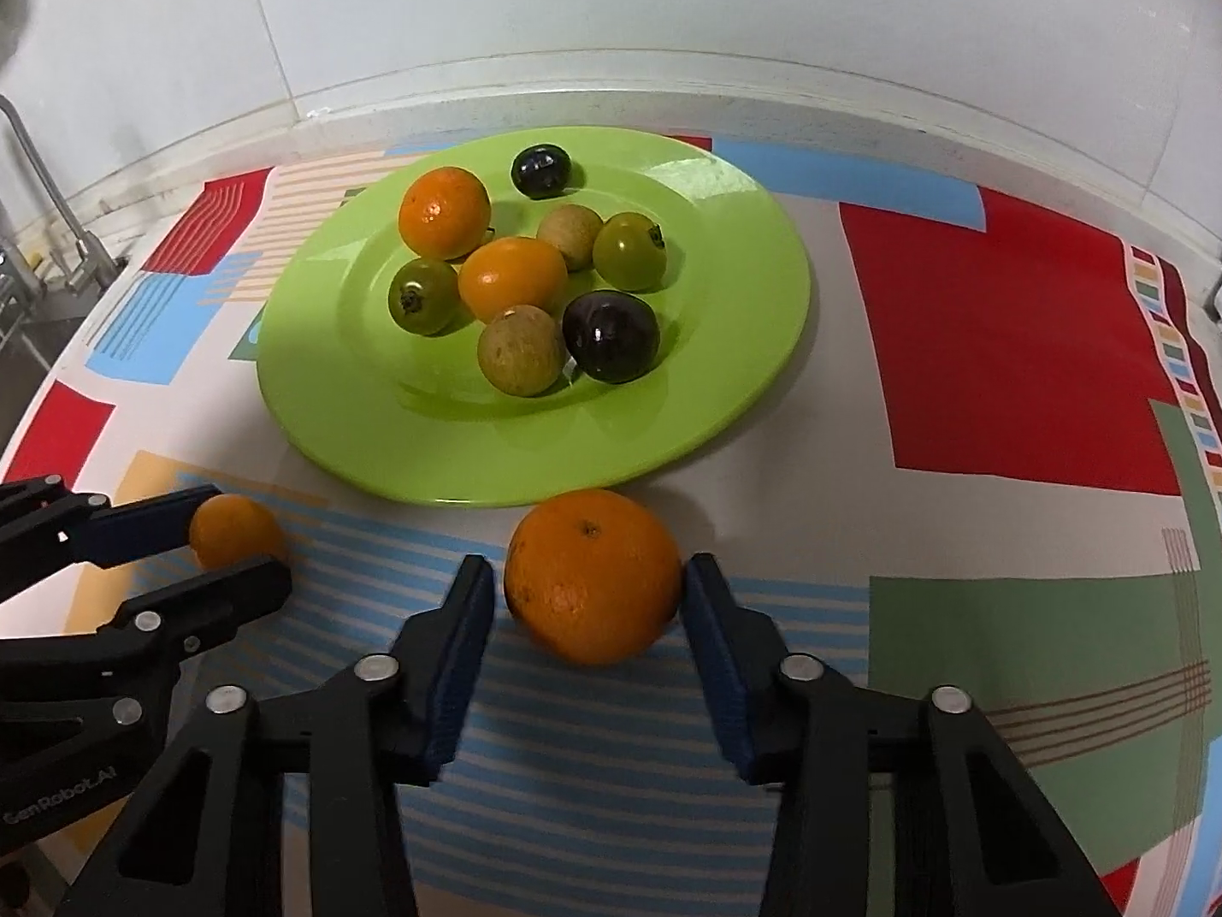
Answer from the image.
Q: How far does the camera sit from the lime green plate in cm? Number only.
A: 16.3
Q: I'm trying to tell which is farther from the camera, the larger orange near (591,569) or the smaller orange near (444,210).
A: smaller orange
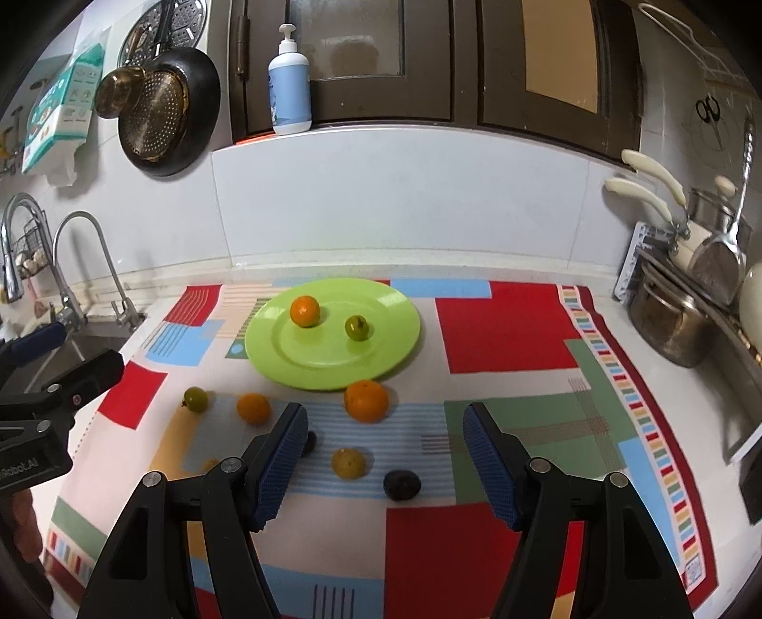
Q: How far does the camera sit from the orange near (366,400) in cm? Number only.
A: 25.0
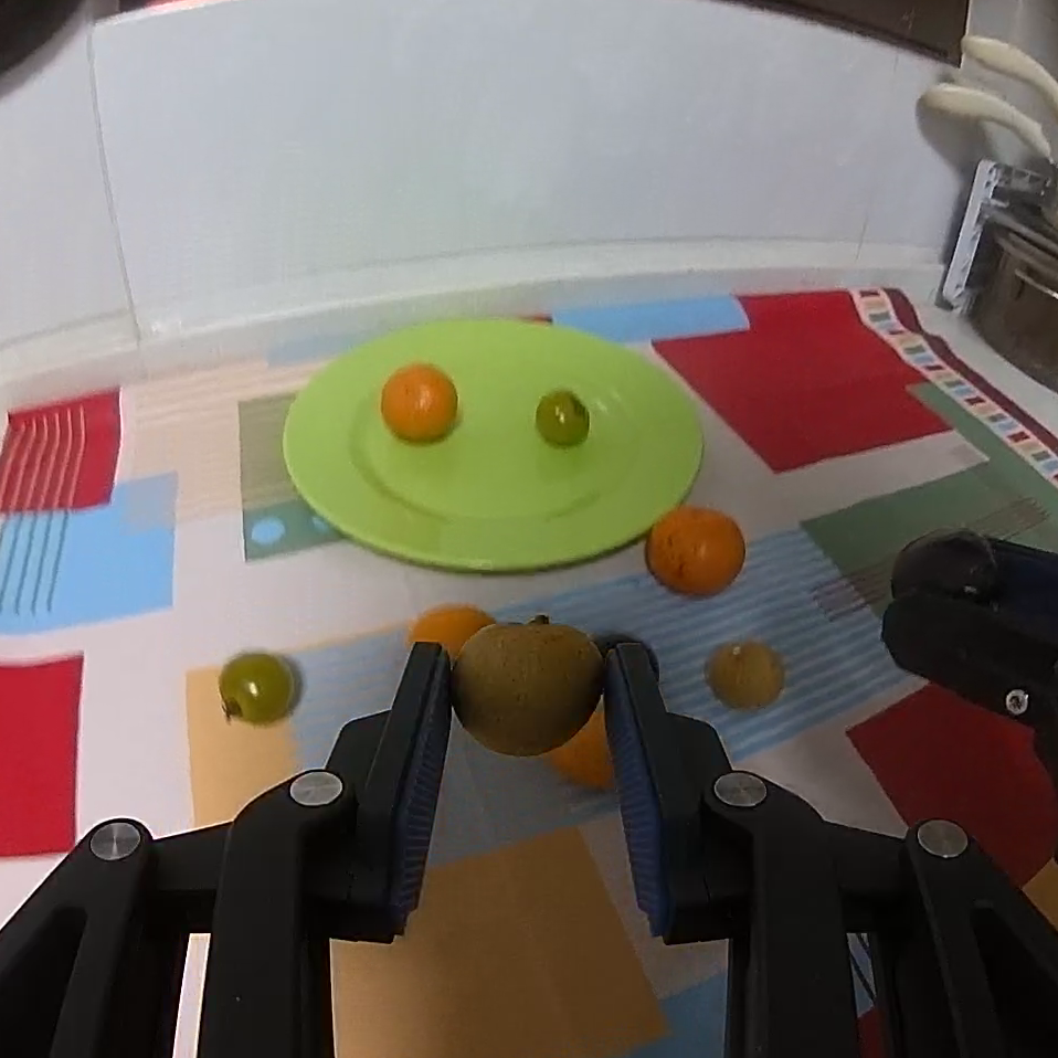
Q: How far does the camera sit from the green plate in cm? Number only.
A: 32.7
